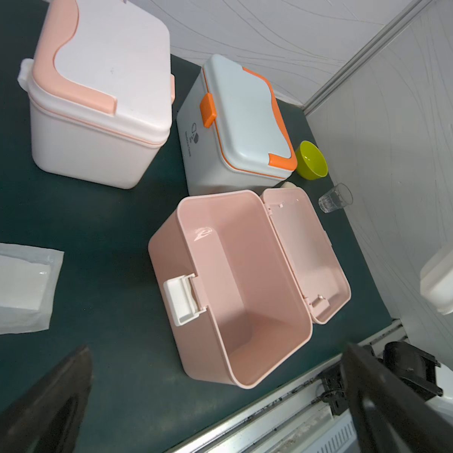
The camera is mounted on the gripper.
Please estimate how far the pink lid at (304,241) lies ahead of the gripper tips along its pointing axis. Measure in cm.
34.0 centimeters.
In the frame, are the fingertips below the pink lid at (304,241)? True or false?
True.
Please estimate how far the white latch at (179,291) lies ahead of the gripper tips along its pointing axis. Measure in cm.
15.0 centimeters.
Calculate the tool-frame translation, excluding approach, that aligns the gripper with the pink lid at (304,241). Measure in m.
0.164 meters to the right; 0.156 meters down.
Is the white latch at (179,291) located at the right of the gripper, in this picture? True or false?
False.
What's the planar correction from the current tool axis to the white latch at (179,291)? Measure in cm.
4.0 centimeters to the left; 10.0 centimeters down.
